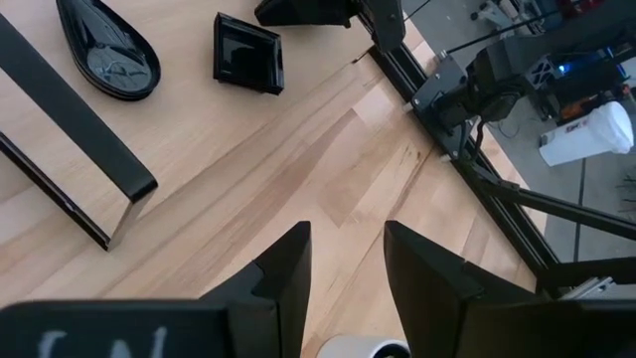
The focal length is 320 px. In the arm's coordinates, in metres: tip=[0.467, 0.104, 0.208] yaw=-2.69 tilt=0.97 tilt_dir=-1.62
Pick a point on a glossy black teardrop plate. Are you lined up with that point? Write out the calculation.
Glossy black teardrop plate: pixel (115, 59)
Going straight down, the gripper lands at: (189, 298)
Offset right in the picture: about -0.097 m
Offset up in the picture: about 0.150 m
Picture right, in the arm's axes = (cos(yaw), sin(yaw)) = (cos(-2.69), sin(-2.69)) = (-0.900, -0.436)
Picture up, in the arm's axes = (-sin(yaw), cos(yaw)) = (0.436, -0.900)
Move = offset right * picture right + offset up * picture up = -0.097 * (-0.900, -0.436) + 0.150 * (0.436, -0.900) = (0.153, -0.093) m
New position = tip + move = (0.467, 0.104) + (0.153, -0.093) = (0.620, 0.011) m
Length of the move = sqrt(0.153^2 + (-0.093)^2) = 0.179 m
Lined up (within 0.02 m)? 0.179 >= 0.02, so no
